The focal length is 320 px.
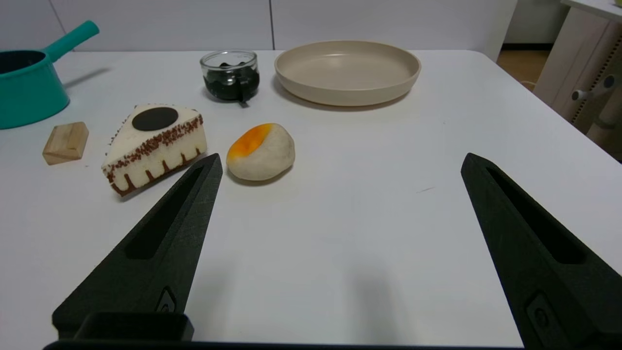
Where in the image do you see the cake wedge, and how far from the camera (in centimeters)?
[154,141], 27.4 centimeters

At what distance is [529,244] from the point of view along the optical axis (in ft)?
0.273

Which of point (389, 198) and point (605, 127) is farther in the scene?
point (605, 127)

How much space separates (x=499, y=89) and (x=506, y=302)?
1.225ft

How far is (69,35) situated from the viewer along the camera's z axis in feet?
1.492

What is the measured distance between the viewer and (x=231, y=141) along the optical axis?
0.359 m

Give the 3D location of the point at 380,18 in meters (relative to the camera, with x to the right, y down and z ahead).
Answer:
(0.126, -0.301, 0.592)

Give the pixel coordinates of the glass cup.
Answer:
(230, 76)

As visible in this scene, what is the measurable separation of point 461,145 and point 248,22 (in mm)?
456

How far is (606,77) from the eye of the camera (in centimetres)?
105.6

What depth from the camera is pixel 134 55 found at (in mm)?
596

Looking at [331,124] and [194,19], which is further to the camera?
[194,19]

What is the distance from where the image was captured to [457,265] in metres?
0.229

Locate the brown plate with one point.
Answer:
[347,71]

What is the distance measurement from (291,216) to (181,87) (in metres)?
0.323

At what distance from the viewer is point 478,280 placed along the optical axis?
21.9 centimetres

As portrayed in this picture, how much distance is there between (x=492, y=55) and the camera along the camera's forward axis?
2.082 feet

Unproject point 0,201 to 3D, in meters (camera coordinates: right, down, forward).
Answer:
(-0.281, 0.020, 0.282)

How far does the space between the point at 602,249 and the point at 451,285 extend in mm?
131

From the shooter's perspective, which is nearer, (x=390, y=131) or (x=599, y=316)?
(x=599, y=316)
